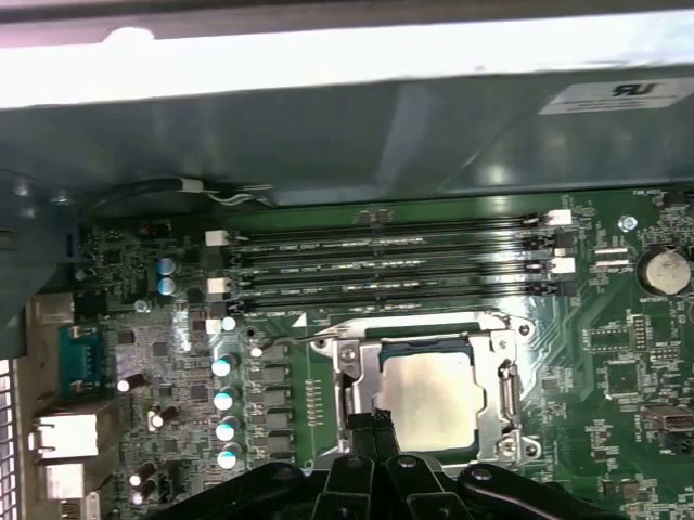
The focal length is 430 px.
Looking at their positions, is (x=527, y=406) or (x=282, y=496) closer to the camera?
(x=282, y=496)

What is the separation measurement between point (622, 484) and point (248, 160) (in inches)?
8.58

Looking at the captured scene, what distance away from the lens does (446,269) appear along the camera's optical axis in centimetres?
19.8

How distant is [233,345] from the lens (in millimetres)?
199

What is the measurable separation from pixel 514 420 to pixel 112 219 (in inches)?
8.12

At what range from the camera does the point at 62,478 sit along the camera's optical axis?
17.0cm

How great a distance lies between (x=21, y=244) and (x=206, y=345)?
0.09 m

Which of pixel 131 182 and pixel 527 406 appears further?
pixel 527 406

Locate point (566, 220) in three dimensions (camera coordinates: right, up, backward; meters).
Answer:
(0.094, 0.019, -0.182)

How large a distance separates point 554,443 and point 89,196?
0.22m

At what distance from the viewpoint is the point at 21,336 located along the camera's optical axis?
16.7 centimetres

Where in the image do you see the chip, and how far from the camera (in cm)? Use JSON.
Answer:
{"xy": [433, 399], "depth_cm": 19.0}

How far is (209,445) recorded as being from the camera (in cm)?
19.8

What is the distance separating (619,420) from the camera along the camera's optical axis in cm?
19.8

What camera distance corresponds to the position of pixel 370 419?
0.15m

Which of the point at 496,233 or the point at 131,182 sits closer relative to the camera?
the point at 131,182

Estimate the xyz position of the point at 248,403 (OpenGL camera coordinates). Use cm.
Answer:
(-4.4, -6.4, -19.8)

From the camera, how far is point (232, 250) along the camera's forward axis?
0.19 m
